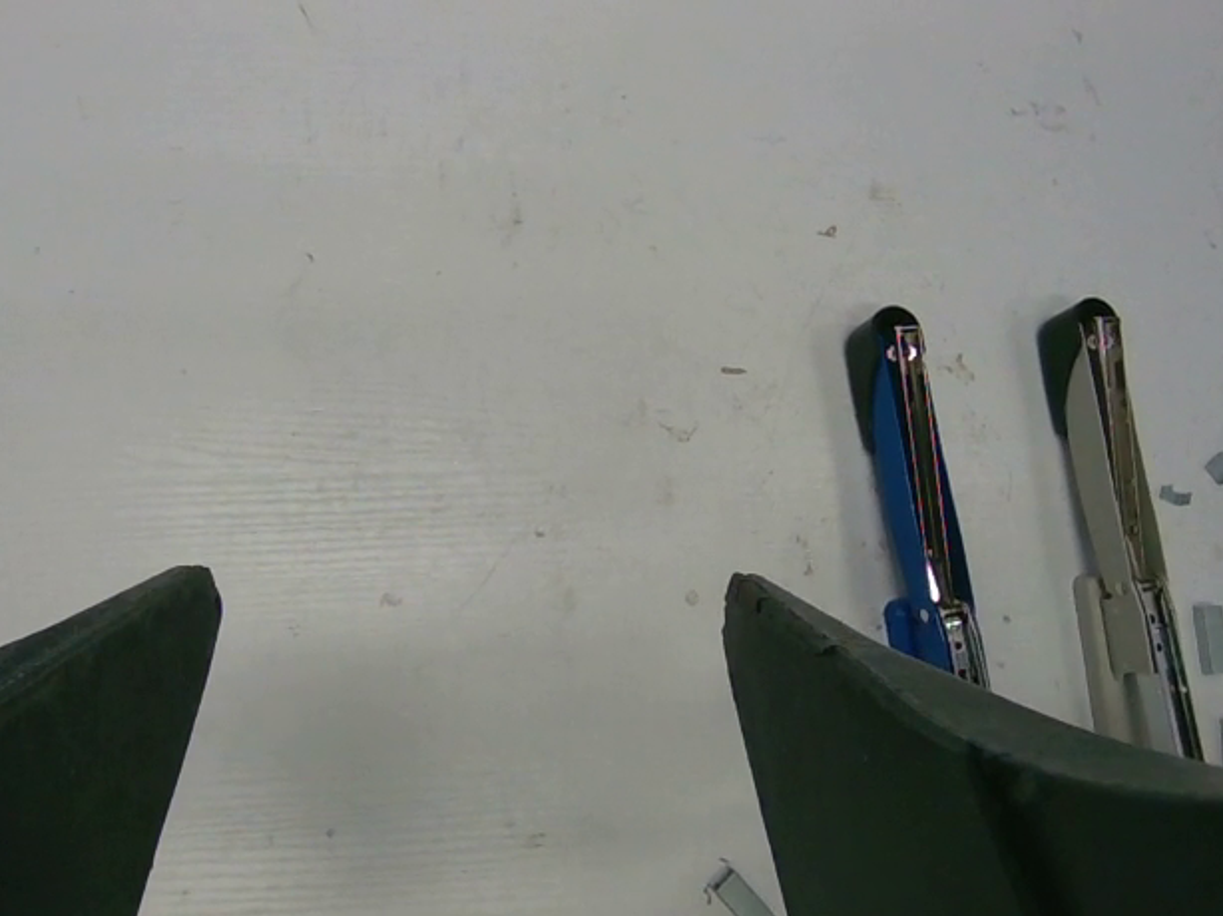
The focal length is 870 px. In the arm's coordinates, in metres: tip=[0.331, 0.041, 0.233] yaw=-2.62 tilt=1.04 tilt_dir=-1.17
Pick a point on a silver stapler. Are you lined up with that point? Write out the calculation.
Silver stapler: at (1122, 518)
Where the gripper would land if lowered vertically: (382, 602)
Gap right in the picture ~ 0.353 m
Gap up in the picture ~ 0.043 m
Picture right, in the arm's axes = (cos(yaw), sin(yaw)) = (cos(-2.62), sin(-2.62)) = (-0.867, -0.498)
Picture up, in the arm's axes = (-sin(yaw), cos(yaw)) = (0.498, -0.867)
Move = gap right * picture right + gap up * picture up = 0.353 * (-0.867, -0.498) + 0.043 * (0.498, -0.867) = (-0.285, -0.213) m
New position = tip + move = (0.331, 0.041) + (-0.285, -0.213) = (0.046, -0.172) m
Length of the move = sqrt((-0.285)**2 + (-0.213)**2) = 0.356 m
Lined up (within 0.02 m)? 0.356 >= 0.02, so no
